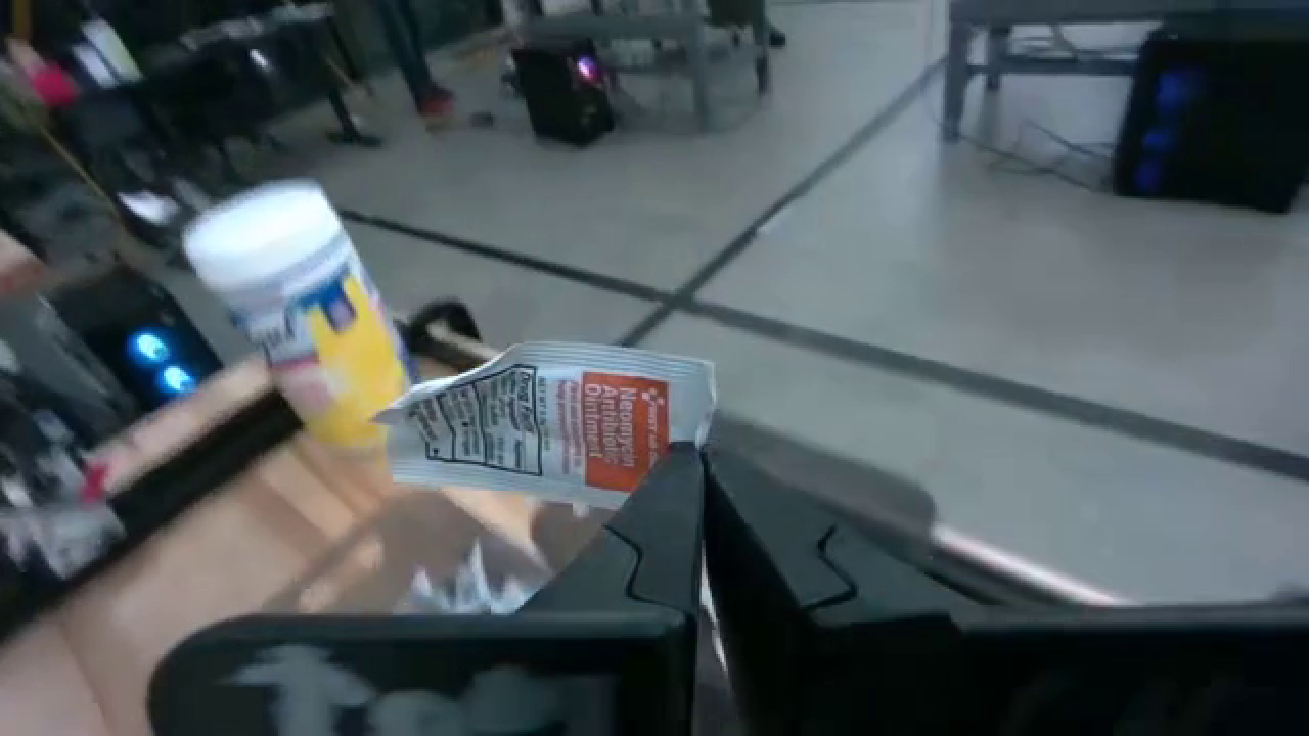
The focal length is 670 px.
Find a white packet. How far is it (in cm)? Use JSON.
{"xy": [553, 426], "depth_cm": 11.4}
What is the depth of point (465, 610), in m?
0.392
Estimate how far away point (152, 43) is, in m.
3.725
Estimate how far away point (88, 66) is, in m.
3.407
